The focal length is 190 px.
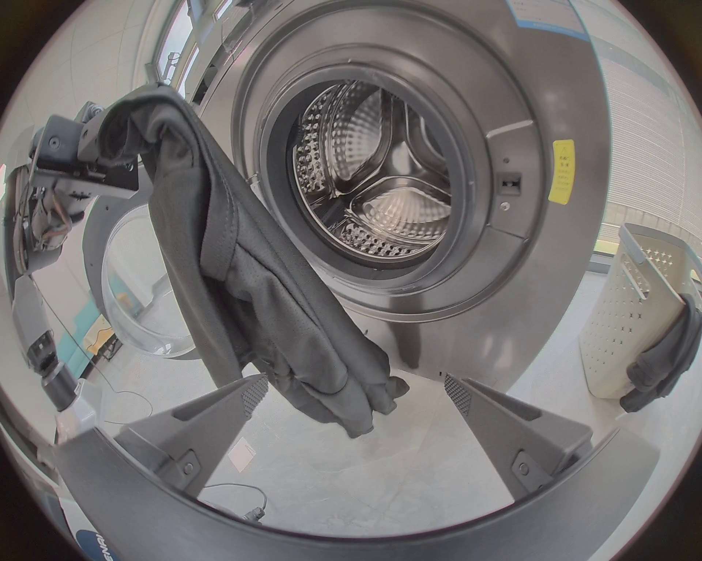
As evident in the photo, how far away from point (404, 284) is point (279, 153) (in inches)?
11.70

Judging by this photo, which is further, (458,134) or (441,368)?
(441,368)

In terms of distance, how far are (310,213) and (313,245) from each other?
7.5 cm

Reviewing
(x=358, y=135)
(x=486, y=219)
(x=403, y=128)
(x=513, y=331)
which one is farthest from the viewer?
(x=358, y=135)

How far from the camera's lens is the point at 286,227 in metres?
0.348

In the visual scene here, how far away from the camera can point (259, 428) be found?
0.460m

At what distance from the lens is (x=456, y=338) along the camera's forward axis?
0.290 m

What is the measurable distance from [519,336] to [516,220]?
0.181 m

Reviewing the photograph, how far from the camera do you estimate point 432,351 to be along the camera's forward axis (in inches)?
13.85

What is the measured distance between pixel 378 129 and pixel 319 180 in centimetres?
23.7

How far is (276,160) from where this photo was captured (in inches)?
10.91

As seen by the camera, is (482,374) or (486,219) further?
(482,374)

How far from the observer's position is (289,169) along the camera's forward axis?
0.323 meters

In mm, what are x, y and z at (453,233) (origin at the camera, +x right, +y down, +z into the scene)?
(113, -52, 193)

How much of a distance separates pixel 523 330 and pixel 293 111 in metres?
0.442

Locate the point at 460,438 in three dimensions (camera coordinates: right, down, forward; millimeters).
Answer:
(247, 360, 316)

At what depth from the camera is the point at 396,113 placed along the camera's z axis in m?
0.348

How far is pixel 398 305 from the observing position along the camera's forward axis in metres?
0.318

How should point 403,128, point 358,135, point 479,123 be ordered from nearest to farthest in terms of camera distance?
1. point 479,123
2. point 403,128
3. point 358,135

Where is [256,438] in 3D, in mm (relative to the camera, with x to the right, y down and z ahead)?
(-289, 480, 437)

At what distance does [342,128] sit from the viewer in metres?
0.436

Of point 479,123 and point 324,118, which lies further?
point 324,118

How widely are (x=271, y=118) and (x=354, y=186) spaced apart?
376 mm
